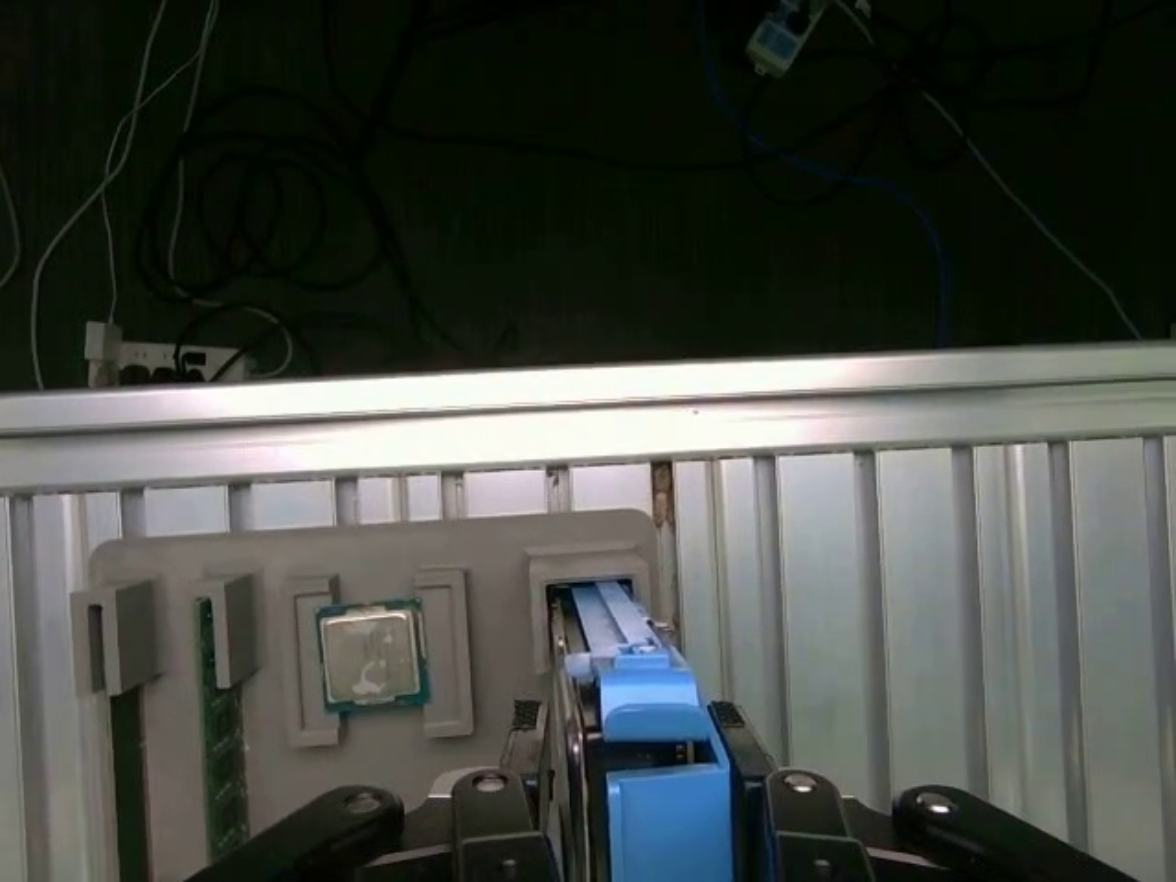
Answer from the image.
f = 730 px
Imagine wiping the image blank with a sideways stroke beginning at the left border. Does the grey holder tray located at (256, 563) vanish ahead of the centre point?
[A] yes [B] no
A
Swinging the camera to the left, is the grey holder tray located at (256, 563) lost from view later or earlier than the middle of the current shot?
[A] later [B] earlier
A
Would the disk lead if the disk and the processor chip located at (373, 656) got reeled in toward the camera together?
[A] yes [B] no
A
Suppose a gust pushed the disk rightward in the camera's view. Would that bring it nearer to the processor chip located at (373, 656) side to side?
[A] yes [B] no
B
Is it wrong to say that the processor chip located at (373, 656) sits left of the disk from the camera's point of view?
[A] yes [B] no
B
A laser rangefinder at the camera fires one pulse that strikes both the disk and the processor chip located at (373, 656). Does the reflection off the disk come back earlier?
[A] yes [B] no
A
